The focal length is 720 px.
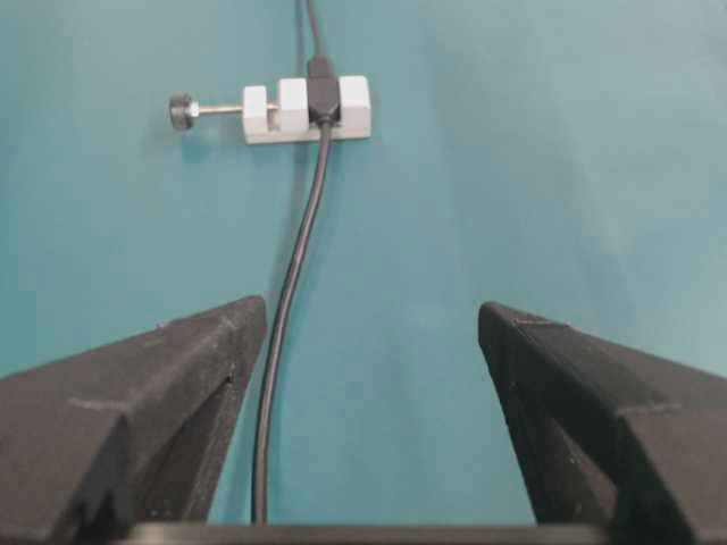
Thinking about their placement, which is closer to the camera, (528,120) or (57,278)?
(57,278)

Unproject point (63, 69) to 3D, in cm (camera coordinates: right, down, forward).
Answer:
(-16.8, -11.6, 42.0)

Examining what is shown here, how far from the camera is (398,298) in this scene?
32.0 centimetres

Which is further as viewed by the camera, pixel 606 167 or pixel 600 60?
pixel 600 60

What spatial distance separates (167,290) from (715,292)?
0.244m

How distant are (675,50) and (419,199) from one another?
200 mm

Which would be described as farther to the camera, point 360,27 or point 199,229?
point 360,27

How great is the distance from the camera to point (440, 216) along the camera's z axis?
349 mm

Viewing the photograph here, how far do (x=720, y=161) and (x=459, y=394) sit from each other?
0.198m

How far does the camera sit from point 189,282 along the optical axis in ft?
1.067

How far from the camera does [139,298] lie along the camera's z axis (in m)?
0.320

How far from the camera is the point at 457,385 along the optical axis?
29.3 cm

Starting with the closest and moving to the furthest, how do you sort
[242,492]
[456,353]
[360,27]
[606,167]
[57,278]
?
[242,492] → [456,353] → [57,278] → [606,167] → [360,27]

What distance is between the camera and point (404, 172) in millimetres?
368

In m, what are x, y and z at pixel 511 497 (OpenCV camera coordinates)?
(0.059, 0.084, 0.265)

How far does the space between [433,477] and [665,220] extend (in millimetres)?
175

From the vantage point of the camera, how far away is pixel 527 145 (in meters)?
0.379

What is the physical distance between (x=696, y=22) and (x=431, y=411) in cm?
32.3

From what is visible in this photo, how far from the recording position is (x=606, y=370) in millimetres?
100

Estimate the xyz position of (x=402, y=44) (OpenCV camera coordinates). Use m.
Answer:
(0.031, -0.134, 0.433)

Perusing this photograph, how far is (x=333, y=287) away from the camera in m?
0.324

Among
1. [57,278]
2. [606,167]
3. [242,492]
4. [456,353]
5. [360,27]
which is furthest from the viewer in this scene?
[360,27]

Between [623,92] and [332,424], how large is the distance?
0.257 meters
